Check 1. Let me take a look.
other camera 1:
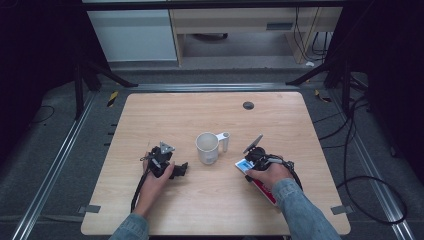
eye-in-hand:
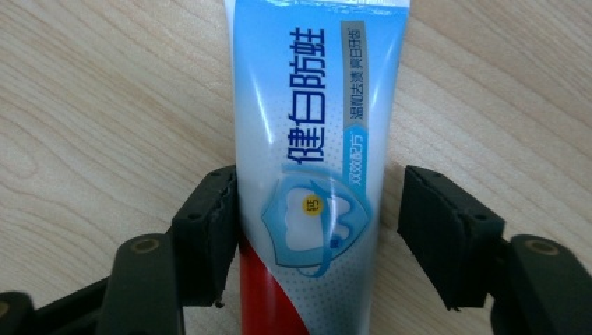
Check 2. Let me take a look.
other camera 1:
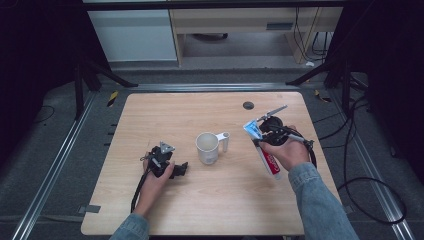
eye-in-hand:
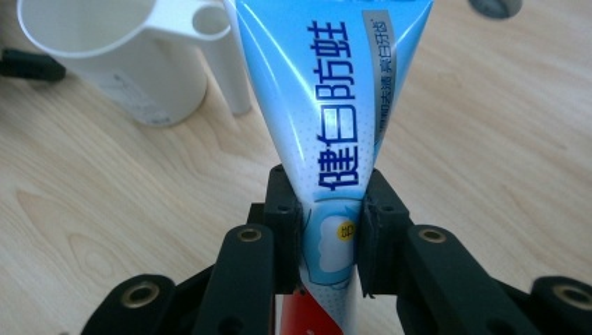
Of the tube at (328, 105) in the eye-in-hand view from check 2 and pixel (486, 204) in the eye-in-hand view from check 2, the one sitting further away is pixel (486, 204) in the eye-in-hand view from check 2.
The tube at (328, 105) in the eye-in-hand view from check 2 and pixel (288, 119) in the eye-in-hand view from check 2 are 0.01 m apart.
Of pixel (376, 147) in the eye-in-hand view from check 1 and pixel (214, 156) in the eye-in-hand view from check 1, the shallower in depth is pixel (376, 147) in the eye-in-hand view from check 1.
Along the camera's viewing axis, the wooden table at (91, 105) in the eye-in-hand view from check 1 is 0.10 m out.
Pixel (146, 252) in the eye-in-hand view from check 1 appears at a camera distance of 0.06 m.
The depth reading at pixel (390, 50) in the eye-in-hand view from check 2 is 0.08 m.
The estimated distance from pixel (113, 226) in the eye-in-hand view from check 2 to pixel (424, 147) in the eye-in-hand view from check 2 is 0.24 m.
